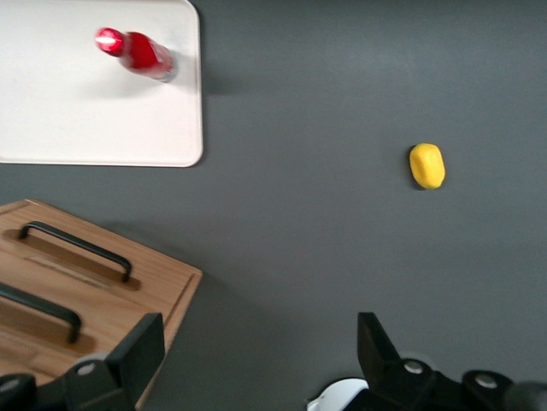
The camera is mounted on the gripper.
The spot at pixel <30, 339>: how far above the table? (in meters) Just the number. 0.289
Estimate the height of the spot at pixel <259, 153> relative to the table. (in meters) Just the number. 0.000
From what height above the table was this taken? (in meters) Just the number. 0.586
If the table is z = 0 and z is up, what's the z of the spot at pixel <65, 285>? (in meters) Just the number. 0.189
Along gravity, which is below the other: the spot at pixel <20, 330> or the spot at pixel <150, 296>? spot at pixel <150, 296>
